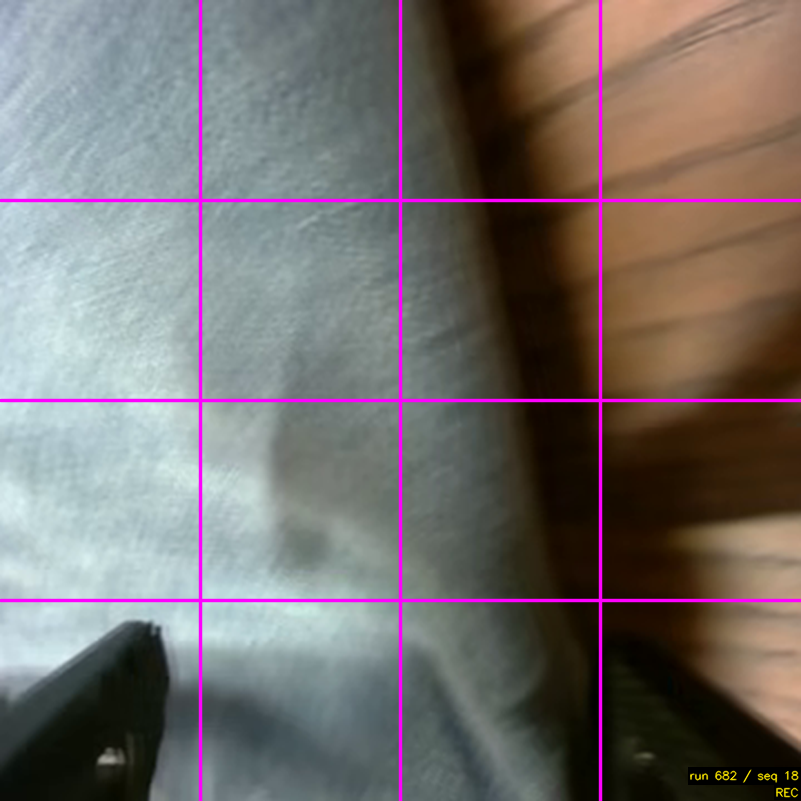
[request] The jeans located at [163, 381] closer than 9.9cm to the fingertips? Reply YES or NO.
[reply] YES
